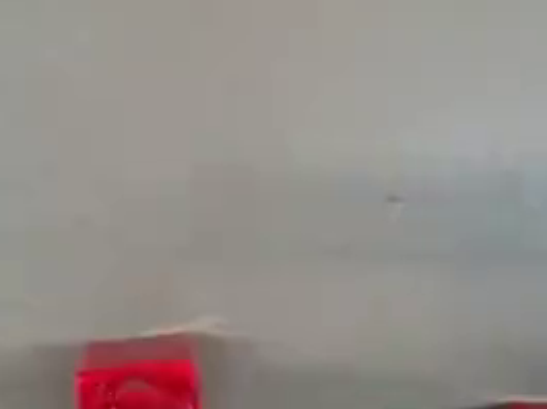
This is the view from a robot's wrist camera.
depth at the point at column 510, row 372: 25.5 cm.
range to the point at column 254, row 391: 24.4 cm.
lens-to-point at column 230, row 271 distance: 24.2 cm.
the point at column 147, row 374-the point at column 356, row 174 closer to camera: The point at column 147, row 374.
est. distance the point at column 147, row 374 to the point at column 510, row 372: 11.7 cm.
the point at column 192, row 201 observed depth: 24.0 cm.
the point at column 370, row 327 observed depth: 24.9 cm.
